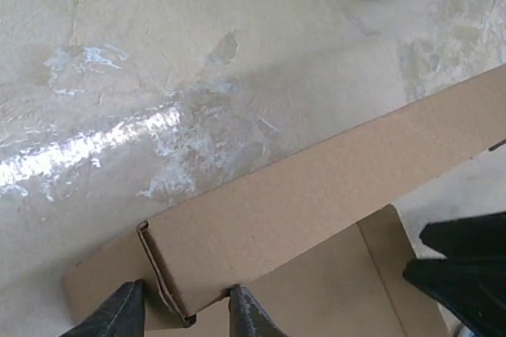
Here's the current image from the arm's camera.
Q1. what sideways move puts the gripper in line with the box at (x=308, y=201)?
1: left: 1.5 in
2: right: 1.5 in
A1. 2

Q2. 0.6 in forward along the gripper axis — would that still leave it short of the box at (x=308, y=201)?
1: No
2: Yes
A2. 2

